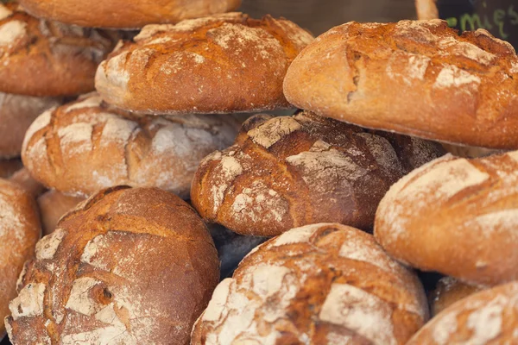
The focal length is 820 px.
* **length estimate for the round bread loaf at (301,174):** 0.260m
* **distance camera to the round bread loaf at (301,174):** 0.822m
